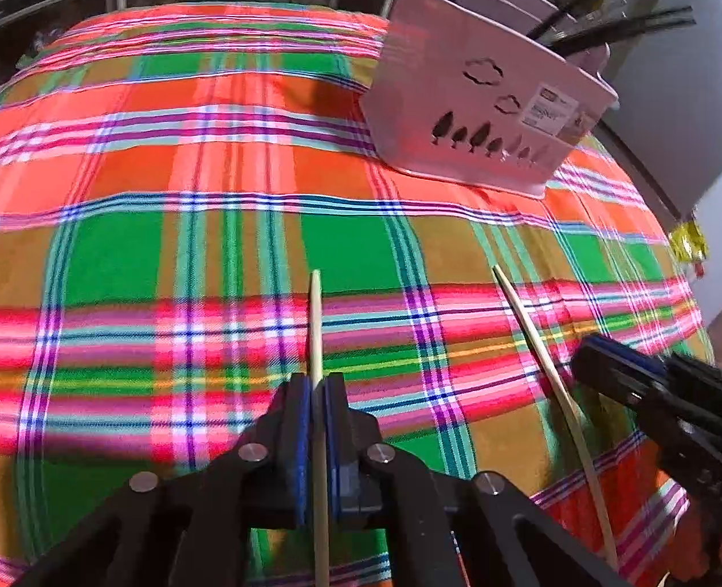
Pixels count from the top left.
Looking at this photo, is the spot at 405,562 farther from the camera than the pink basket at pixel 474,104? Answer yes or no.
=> no
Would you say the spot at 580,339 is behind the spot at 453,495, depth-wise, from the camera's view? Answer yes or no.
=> yes
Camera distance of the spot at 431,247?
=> 17.8 cm
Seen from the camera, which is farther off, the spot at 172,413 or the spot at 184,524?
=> the spot at 172,413
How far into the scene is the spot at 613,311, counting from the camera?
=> 20.9 cm
